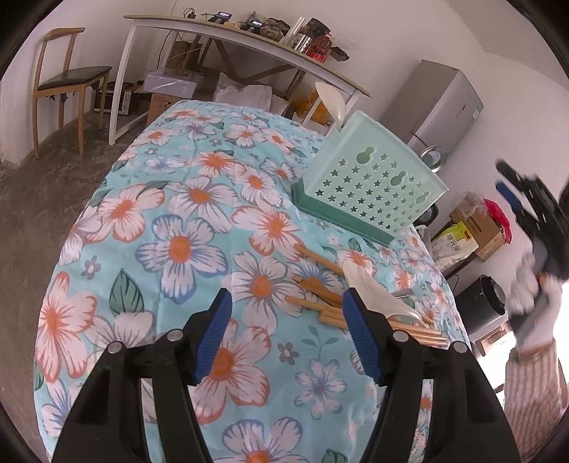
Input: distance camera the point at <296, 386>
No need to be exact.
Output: about 12 centimetres
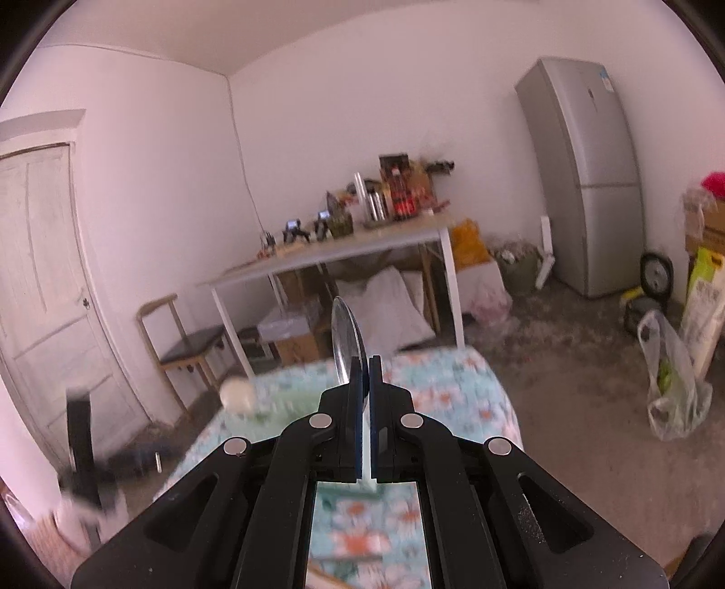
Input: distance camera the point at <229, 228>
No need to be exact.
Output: about 206 centimetres
